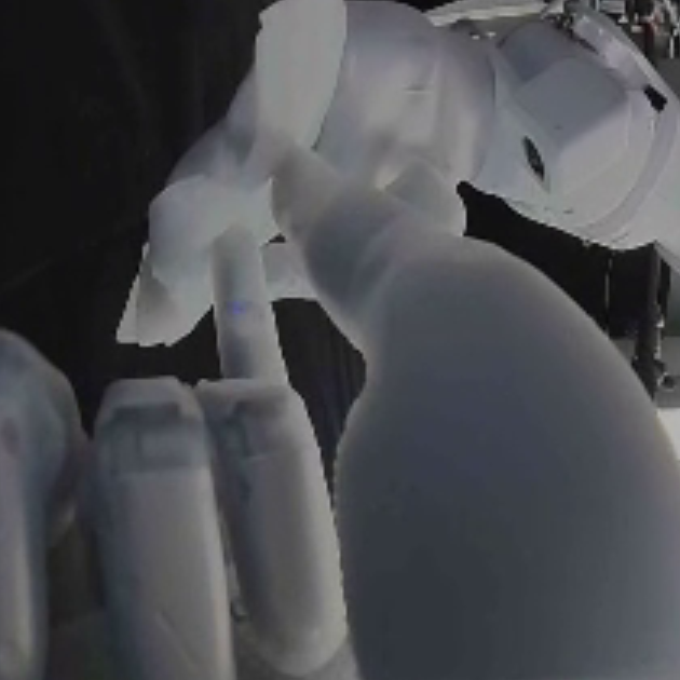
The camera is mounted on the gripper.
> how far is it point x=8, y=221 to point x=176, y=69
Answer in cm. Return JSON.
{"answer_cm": 47.2}
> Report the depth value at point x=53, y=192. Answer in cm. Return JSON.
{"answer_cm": 54.0}
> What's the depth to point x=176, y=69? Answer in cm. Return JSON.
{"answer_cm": 79.9}
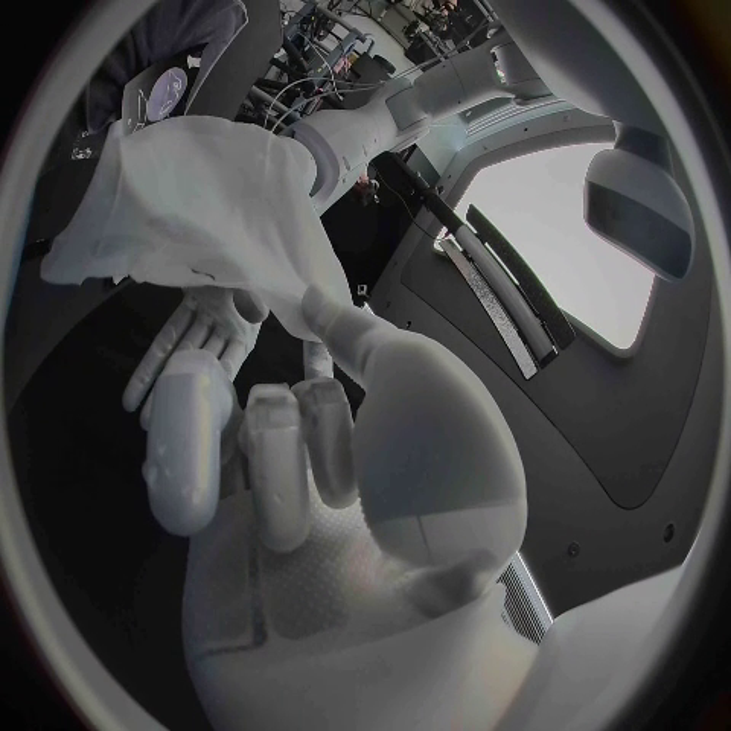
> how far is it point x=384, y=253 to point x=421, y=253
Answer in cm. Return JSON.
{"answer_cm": 74.5}
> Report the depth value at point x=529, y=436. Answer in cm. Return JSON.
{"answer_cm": 99.7}
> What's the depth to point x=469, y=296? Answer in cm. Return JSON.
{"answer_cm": 164.0}
